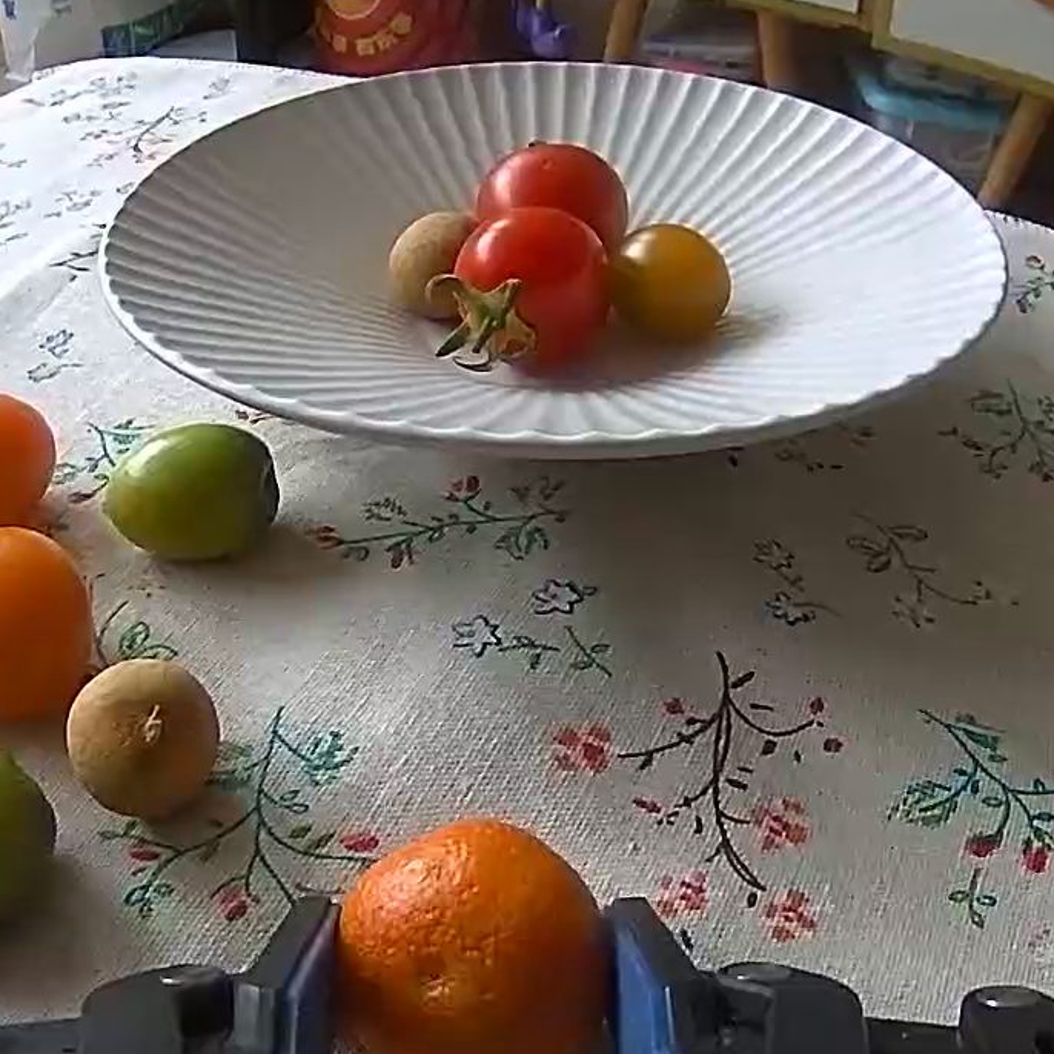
Considering only the image's vertical axis, the way the white ribbed plate at (245, 265) lies from the small tan round fruit at (142, 721) is up.
toward the white ribbed plate at (245, 265), the camera-relative depth direction for the small tan round fruit at (142, 721): farther
To be in the horizontal centre of the wrist-camera image, the small tan round fruit at (142, 721) would need to be nudged to the right.
